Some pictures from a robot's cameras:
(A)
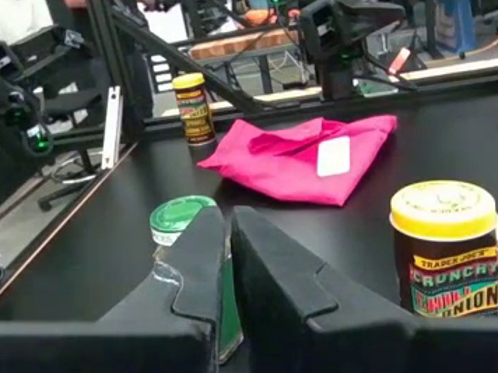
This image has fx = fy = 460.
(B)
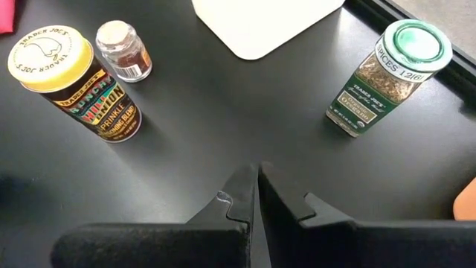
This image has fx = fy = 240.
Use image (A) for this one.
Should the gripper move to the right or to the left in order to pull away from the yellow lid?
left
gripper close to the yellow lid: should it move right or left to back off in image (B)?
right
